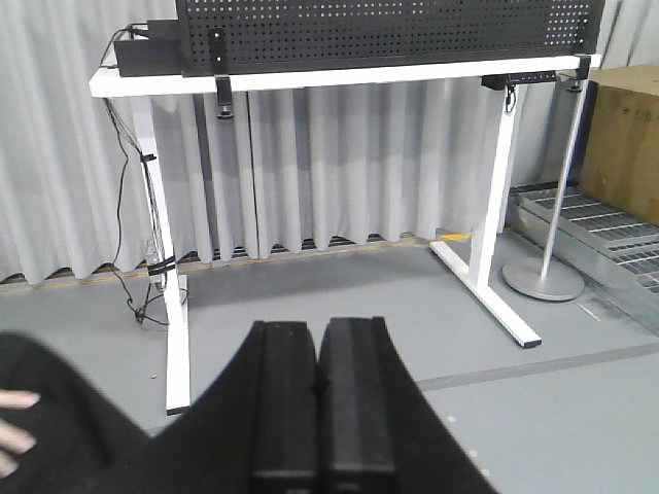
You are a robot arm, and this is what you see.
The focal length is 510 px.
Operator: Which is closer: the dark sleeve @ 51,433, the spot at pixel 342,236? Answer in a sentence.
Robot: Of the dark sleeve @ 51,433 and the spot at pixel 342,236, the shallower in depth is the dark sleeve @ 51,433.
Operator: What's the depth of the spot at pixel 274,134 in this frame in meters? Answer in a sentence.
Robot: Looking through the camera, the spot at pixel 274,134 is about 1.84m away.
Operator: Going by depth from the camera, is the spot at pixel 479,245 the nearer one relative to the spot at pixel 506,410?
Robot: No
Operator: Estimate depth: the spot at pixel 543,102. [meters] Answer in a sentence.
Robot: The spot at pixel 543,102 sits 2.22m from the camera.
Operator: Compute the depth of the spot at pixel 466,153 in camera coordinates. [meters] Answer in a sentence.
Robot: From where the picture was taken, the spot at pixel 466,153 is about 2.07m away.
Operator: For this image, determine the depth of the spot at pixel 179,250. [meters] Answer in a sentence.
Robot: From the viewpoint of this photo, the spot at pixel 179,250 is 1.97m away.
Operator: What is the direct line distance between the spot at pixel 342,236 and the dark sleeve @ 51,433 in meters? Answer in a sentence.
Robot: The vector from the spot at pixel 342,236 to the dark sleeve @ 51,433 has a length of 1.73m.
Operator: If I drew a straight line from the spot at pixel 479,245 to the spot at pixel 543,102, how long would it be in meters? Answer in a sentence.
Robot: The estimated distance from the spot at pixel 543,102 to the spot at pixel 479,245 is 0.87m.
